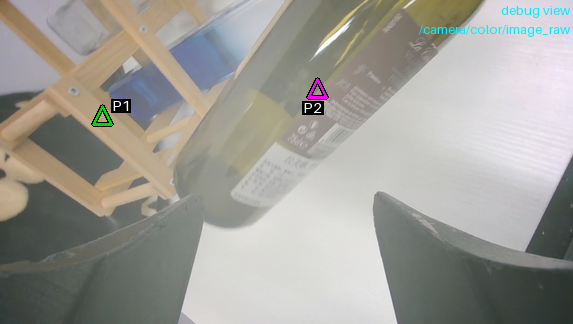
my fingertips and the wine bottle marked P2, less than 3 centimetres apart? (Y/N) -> N
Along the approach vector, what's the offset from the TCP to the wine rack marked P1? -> 9.7 centimetres
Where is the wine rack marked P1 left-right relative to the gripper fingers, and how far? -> left by 14.8 centimetres
